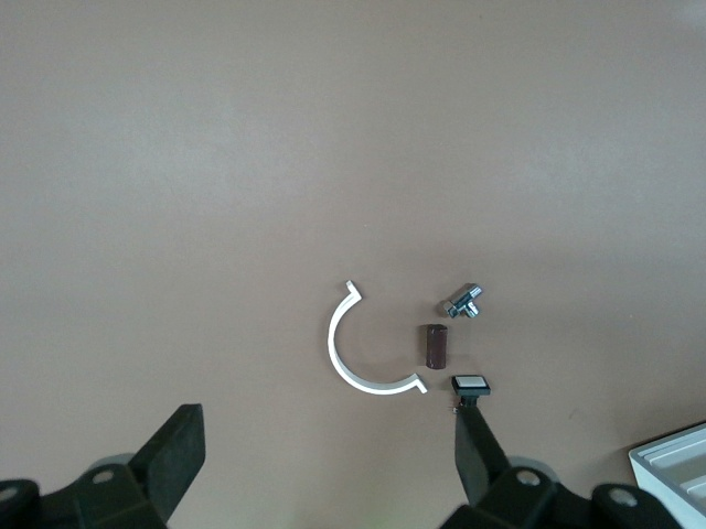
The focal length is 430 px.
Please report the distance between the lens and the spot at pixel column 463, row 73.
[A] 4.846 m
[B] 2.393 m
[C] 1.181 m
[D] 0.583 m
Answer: D
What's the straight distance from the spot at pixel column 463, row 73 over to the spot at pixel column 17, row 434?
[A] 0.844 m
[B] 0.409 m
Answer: A
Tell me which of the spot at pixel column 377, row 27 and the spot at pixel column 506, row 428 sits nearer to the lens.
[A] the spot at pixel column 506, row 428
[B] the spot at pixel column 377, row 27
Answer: B
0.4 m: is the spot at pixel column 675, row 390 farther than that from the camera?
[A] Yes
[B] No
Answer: A
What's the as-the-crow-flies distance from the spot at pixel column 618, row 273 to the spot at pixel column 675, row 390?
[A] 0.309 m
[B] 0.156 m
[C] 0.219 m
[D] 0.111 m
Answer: C
